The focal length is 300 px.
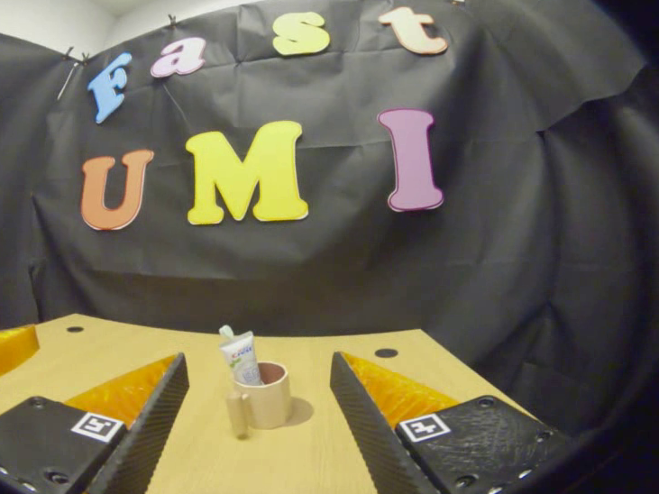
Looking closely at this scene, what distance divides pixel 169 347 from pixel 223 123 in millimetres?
747

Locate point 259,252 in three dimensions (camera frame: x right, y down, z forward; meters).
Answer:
(-0.188, 0.019, 0.767)

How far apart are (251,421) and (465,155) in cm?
81.2

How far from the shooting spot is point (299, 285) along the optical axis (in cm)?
77.3

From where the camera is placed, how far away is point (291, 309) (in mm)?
784

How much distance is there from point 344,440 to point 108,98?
1.439 meters

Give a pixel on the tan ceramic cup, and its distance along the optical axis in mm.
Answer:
(262, 403), 333 mm

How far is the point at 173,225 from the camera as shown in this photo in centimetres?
77.4

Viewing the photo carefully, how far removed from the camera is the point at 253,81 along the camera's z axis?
764 mm

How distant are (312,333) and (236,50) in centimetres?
109.2

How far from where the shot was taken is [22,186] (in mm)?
684

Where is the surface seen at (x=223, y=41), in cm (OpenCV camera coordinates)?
(-34.2, -86.3, 76.2)

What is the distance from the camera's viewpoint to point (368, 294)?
0.768 meters

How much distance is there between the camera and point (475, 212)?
27.68 inches

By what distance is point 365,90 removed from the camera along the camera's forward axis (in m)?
0.733

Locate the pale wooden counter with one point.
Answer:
(280,474)
